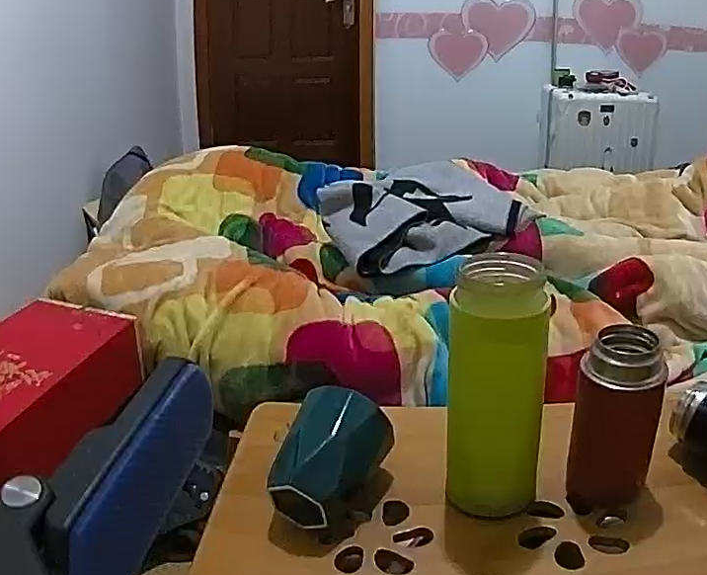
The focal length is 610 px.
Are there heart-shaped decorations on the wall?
Yes, there are pink hearts.

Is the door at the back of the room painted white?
No, it is dark brown.

Let me know the depth of the shorter rust-red metal flask seen at (616, 417). [feet]
Somewhere near 1.2 ft.

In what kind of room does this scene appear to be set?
The scene appears to be set in a bedroom, with a bed behind the table.

